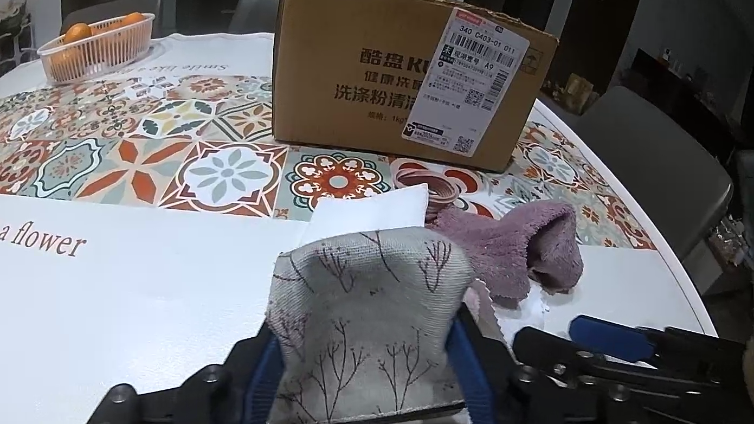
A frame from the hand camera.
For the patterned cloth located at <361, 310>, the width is 0.059 m.
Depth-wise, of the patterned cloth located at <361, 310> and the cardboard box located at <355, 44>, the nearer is the patterned cloth.
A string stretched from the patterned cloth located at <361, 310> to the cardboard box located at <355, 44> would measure 0.206 m.
